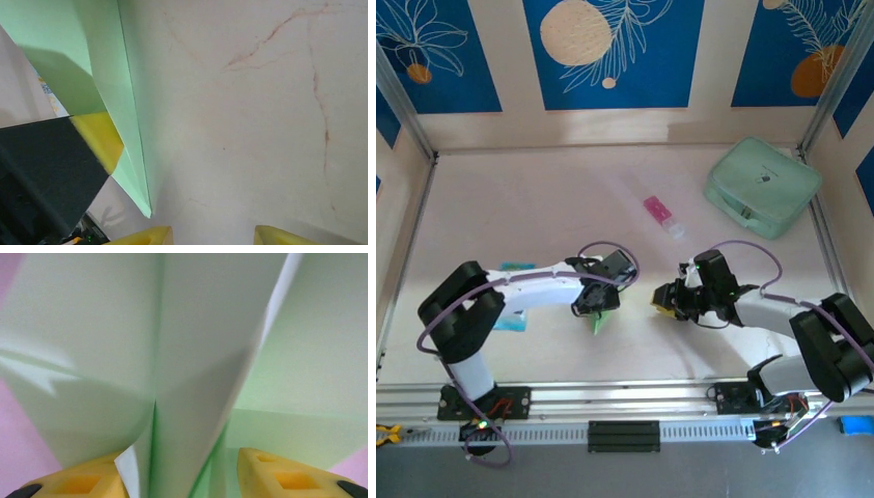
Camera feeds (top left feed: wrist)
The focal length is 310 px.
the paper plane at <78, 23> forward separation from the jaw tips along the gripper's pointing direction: 10.0 centimeters
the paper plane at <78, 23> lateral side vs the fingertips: left
